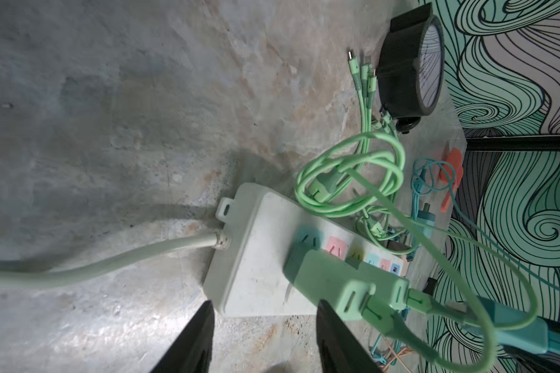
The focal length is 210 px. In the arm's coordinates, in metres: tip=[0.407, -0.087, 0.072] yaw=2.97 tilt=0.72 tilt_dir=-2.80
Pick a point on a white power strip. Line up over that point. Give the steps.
White power strip: at (248, 288)
Going straight down, the gripper lands at: (221, 273)
Offset right in the image ≈ 0.015 m
Offset up in the image ≈ -0.012 m
Image right, in the arm's axes = (cos(yaw), sin(yaw)) = (cos(2.97), sin(2.97)) = (-0.985, 0.171)
Image up, in the arm's axes = (-sin(yaw), cos(yaw)) = (-0.171, -0.985)
Move = offset right × image right + offset up × image up = 0.015 × (-0.985, 0.171) + (-0.012) × (-0.171, -0.985) = (-0.013, 0.014) m
New position = tip + move = (0.407, -0.087) + (-0.013, 0.014) = (0.394, -0.073) m
Distance to move = √((-0.013)² + 0.014²) = 0.019 m
Lined up to begin with (within 0.02 m)? 0.019 < 0.02, so yes
